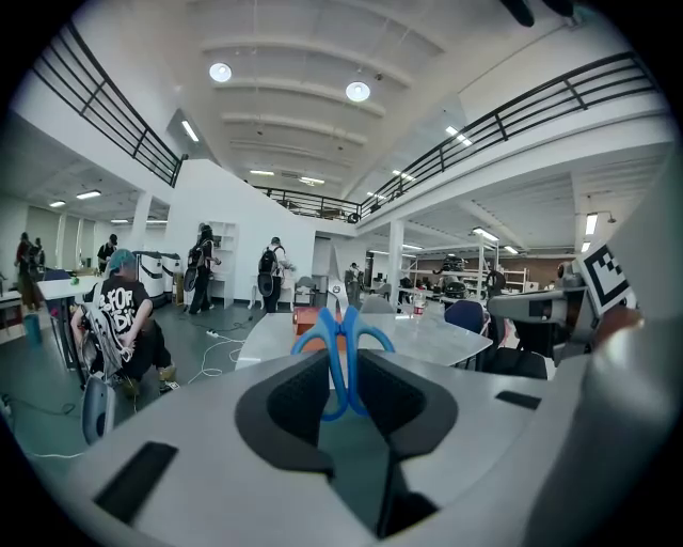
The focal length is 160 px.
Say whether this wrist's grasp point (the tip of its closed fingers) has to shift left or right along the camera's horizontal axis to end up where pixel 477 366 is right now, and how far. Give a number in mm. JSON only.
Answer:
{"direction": "right", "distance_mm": 749}

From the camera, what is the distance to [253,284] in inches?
131.57

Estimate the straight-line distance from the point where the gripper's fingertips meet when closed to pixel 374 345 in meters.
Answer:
0.58

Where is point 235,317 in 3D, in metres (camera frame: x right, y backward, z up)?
(-1.892, -2.499, -0.835)

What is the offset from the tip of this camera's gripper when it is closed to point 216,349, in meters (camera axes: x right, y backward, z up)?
(-1.442, -1.343, -0.849)

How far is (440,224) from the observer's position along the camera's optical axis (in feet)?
13.53

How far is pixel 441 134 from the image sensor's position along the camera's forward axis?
3163 mm

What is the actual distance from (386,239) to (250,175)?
7090 millimetres

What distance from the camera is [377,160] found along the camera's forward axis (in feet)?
15.14

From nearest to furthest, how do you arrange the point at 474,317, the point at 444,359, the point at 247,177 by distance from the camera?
the point at 444,359, the point at 474,317, the point at 247,177

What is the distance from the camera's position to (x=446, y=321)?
1.54 m

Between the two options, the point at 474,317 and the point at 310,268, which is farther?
the point at 310,268

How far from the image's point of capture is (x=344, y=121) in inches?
166.93

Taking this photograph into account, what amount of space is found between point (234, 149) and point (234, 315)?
22.379 feet

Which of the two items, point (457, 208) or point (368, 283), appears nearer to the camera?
point (457, 208)

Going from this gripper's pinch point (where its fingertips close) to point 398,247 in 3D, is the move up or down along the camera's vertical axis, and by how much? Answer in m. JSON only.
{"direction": "up", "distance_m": 0.607}

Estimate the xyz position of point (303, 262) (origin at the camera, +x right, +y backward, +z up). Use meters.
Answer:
(-0.949, -3.915, 0.213)

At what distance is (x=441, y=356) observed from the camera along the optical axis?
0.51 metres

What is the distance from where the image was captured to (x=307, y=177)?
697.3cm

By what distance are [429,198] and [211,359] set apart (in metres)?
3.98

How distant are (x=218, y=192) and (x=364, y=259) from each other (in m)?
5.38

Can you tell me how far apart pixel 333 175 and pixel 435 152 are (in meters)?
5.55

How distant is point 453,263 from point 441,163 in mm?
1901

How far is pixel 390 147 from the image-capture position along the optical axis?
3.93 meters

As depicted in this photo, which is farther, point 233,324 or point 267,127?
point 267,127

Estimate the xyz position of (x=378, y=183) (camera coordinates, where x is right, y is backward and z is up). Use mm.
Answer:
(1550, -6306, 3749)

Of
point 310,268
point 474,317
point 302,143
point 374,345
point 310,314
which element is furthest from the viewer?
point 302,143
